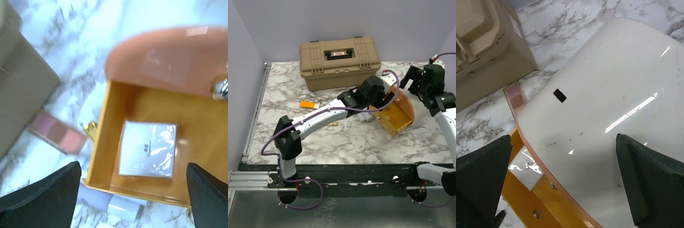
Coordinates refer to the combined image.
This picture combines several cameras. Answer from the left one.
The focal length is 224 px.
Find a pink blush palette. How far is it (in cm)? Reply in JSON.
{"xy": [59, 133], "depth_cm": 39.8}
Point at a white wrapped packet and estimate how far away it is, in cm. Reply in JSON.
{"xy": [148, 149], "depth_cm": 23.0}
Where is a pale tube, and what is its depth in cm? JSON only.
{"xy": [125, 204], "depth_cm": 33.8}
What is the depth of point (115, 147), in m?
0.269
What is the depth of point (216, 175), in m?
0.264
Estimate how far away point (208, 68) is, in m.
0.159
